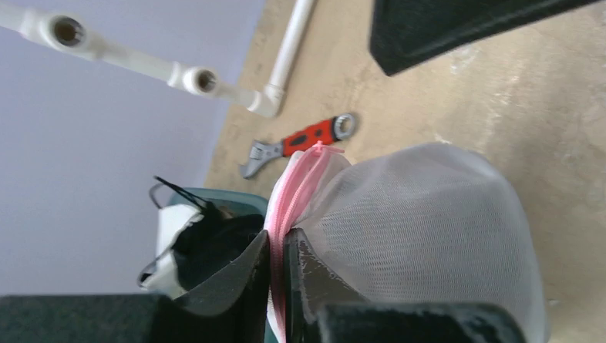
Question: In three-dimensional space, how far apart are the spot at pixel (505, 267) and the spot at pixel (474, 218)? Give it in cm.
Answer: 2.7 centimetres

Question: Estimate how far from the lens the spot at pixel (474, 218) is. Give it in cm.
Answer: 16.5 centimetres

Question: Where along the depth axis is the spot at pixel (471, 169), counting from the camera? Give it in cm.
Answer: 18.8 centimetres

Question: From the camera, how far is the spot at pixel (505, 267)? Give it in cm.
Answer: 16.0 centimetres

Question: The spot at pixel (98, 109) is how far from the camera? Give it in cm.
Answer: 57.9 centimetres

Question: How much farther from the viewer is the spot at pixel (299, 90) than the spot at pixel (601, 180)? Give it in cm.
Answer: 28.0 centimetres

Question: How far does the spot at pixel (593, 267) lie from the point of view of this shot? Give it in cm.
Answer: 22.6 centimetres

